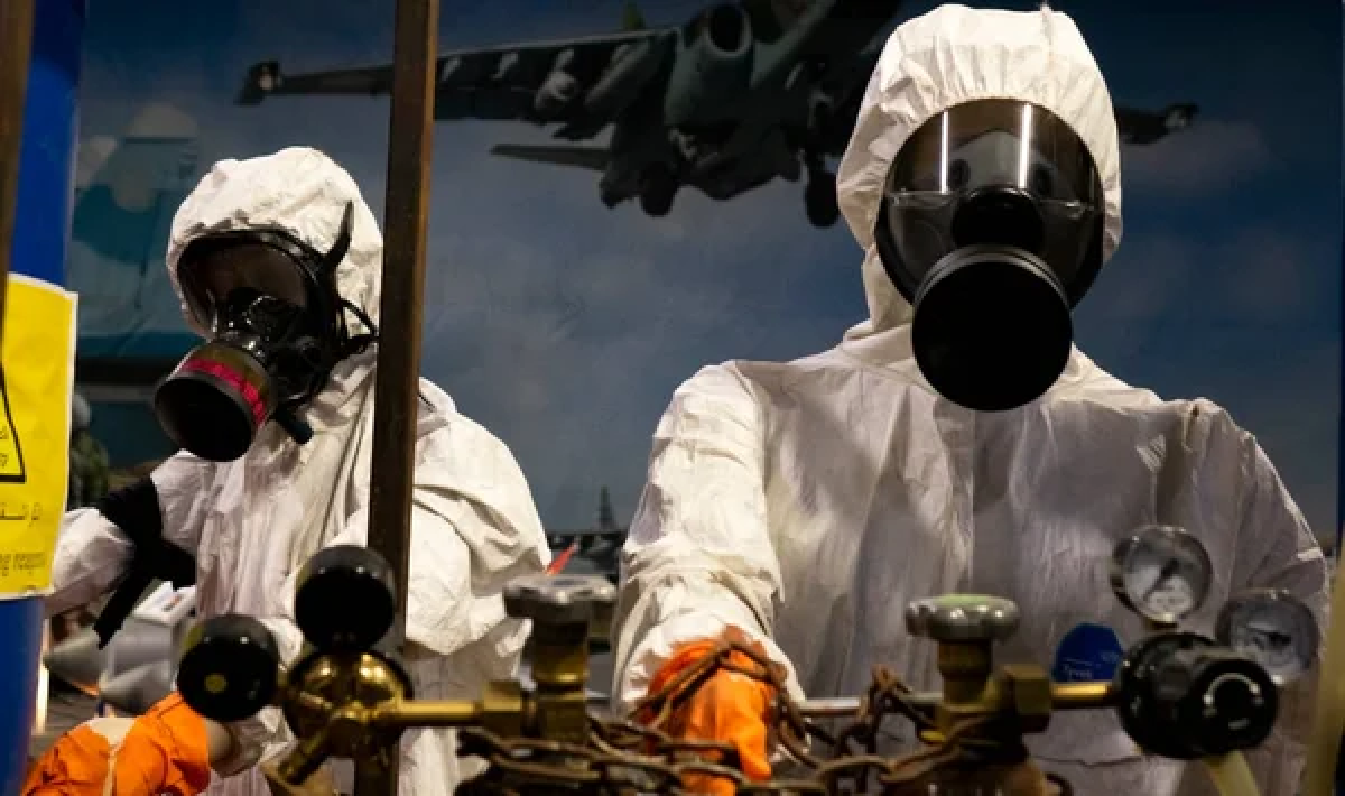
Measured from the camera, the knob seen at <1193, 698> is 1.2 m away.
